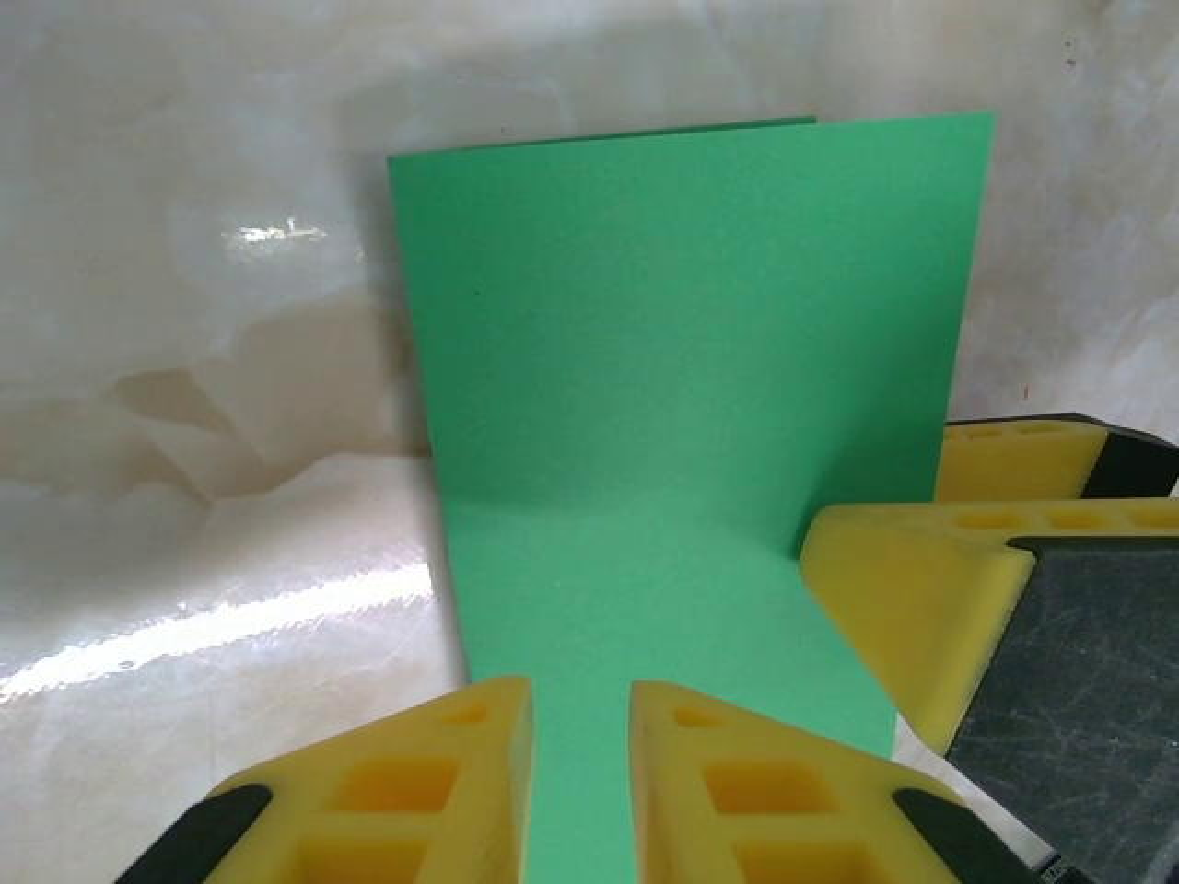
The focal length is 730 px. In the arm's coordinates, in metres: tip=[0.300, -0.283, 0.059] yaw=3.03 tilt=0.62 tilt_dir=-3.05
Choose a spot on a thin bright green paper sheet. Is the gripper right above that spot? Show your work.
Thin bright green paper sheet: pixel (686, 332)
Spot straight below the gripper: (461, 593)
Error right in the picture ≈ 0.032 m
Error up in the picture ≈ 0.044 m
Picture right, in the arm's axes = (cos(yaw), sin(yaw)) = (cos(3.03), sin(3.03)) = (-0.994, 0.111)
Picture up, in the arm's axes = (-sin(yaw), cos(yaw)) = (-0.111, -0.994)
Move = error right × picture right + error up × picture up = 0.032 × (-0.994, 0.111) + 0.044 × (-0.111, -0.994) = (-0.037, -0.040) m
New position = tip + move = (0.300, -0.283) + (-0.037, -0.040) = (0.263, -0.323) m
Length of the move = √((-0.037)² + (-0.040)²) = 0.054 m
Lined up (within 0.02 m)? 0.054 ≥ 0.02, so no
